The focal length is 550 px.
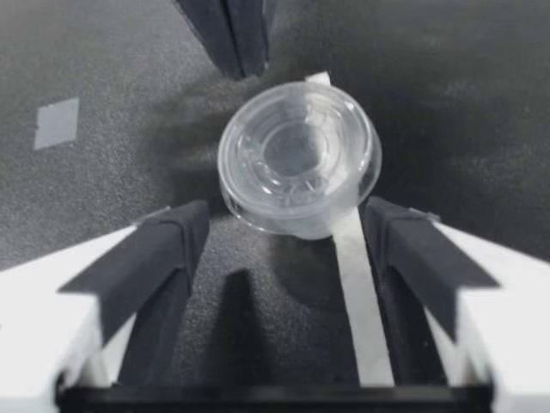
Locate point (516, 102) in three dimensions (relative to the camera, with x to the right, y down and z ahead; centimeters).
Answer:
(7.9, -3.6, 17.7)

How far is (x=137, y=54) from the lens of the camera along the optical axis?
0.228 metres

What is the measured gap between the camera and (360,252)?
16.4 centimetres

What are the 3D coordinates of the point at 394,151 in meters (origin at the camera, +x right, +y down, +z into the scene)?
(0.040, -0.020, 0.179)

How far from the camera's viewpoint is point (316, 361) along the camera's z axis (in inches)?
6.00

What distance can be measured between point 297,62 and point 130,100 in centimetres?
6.8

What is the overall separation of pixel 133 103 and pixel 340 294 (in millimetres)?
114

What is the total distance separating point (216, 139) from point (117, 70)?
0.203ft

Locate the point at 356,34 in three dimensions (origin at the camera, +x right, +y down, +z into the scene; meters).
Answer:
(0.031, -0.067, 0.206)

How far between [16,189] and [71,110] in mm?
39

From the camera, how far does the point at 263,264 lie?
17.0 centimetres

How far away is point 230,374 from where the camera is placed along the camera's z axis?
156 millimetres

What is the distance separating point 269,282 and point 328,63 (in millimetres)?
87

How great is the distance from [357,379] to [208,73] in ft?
0.421

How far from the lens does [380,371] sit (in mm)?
147

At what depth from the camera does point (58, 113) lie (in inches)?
8.76

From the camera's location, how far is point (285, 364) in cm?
15.4

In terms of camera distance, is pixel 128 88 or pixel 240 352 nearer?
pixel 240 352

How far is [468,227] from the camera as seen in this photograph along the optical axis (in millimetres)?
161
